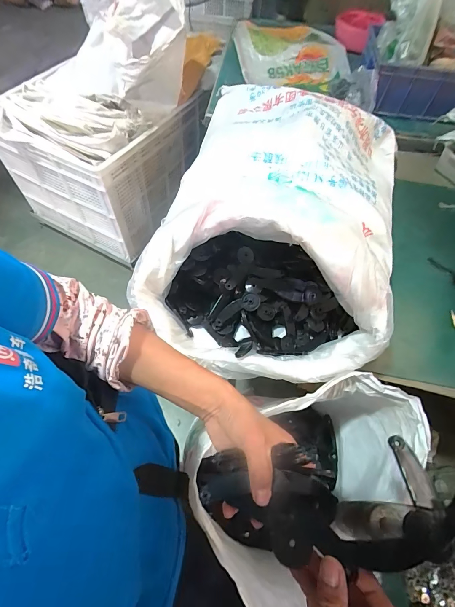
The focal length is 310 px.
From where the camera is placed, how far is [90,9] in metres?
1.109

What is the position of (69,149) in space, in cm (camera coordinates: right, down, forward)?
(-51.9, -50.7, 101.0)

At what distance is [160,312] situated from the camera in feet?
1.736

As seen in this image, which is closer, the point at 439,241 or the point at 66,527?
the point at 66,527

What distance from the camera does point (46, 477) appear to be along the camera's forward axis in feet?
0.640

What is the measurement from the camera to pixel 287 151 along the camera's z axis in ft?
1.873

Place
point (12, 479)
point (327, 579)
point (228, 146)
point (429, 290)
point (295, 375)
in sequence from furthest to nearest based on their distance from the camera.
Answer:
1. point (228, 146)
2. point (429, 290)
3. point (295, 375)
4. point (327, 579)
5. point (12, 479)

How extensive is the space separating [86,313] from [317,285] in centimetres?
39.1

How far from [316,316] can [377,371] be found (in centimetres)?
13.9

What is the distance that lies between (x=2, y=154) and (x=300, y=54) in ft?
3.511

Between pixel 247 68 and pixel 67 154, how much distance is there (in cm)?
62.9

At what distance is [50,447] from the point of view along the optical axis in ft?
0.679

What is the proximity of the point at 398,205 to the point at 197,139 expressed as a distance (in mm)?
833

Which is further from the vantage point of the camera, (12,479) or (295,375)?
(295,375)

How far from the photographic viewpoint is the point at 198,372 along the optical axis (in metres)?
0.360

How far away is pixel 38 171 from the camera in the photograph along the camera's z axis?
1.130m

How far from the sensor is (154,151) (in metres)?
1.145

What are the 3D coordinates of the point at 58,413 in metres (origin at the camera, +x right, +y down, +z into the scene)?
(-0.123, 0.080, 0.224)

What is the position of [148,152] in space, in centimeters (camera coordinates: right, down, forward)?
(-29.2, -55.4, 112.8)

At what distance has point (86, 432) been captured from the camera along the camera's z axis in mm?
251

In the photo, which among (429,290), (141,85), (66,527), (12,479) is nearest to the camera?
(12,479)

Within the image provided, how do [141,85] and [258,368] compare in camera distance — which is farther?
[141,85]

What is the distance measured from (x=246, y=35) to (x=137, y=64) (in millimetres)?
296
